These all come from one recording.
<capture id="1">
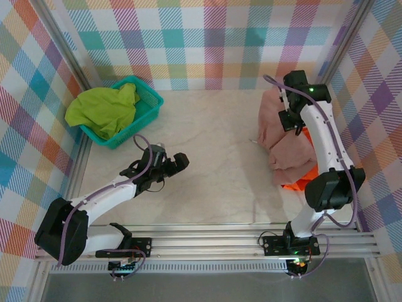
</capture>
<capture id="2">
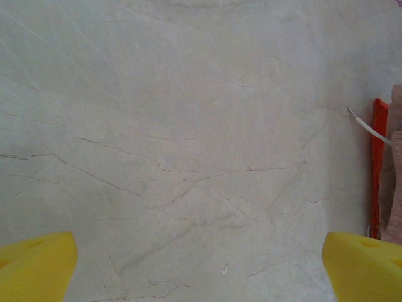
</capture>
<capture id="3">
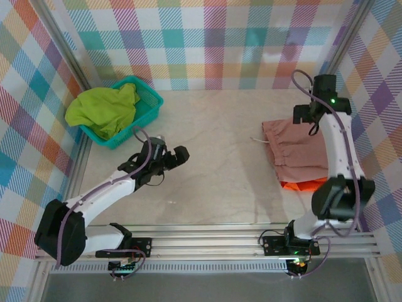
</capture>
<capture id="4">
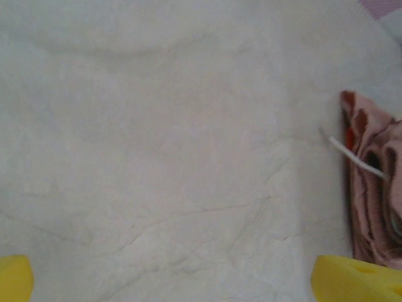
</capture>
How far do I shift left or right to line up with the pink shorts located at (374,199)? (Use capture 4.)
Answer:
284 millimeters right
